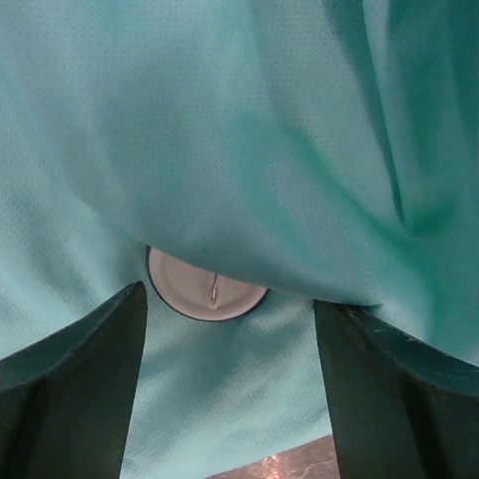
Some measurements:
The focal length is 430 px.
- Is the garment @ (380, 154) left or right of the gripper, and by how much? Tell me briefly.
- From here, 4.1 cm to the right.
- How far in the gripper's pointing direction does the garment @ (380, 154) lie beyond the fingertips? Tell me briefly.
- Estimated 1.2 cm.
